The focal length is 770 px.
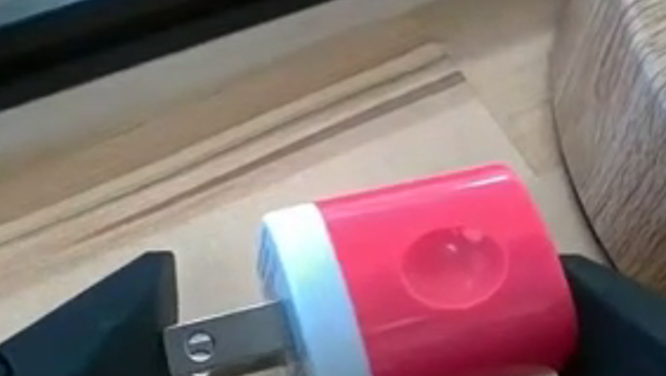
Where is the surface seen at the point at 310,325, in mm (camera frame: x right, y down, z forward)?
(-3, 16, 89)

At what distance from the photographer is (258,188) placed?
0.130m

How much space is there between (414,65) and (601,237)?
46 millimetres

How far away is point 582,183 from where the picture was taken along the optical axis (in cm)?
13.3

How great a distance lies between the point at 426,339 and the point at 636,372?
2.2 cm

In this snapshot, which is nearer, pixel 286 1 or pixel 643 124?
pixel 643 124

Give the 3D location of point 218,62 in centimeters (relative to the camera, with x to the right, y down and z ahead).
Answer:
(-2.2, -2.3, 14.2)

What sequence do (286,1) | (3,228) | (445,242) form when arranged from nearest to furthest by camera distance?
(445,242) → (3,228) → (286,1)

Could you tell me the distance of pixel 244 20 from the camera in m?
0.146

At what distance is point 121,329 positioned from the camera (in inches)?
3.15

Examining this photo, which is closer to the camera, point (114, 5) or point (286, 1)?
point (114, 5)

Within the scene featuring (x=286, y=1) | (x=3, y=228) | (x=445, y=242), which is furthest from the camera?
(x=286, y=1)

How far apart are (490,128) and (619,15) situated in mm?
31

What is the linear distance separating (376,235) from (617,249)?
5.3 cm

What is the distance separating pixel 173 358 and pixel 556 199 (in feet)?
0.243

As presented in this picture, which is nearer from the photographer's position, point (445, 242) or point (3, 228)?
point (445, 242)

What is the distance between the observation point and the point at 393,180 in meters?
0.133

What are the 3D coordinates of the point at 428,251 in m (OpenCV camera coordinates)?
(0.011, 0.008, 0.094)

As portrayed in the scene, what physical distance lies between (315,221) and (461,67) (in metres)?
0.066

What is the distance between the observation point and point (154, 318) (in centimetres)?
9.1

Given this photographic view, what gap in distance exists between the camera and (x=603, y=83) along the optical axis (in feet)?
0.408

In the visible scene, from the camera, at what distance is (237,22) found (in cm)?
14.6

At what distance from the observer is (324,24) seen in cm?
14.9
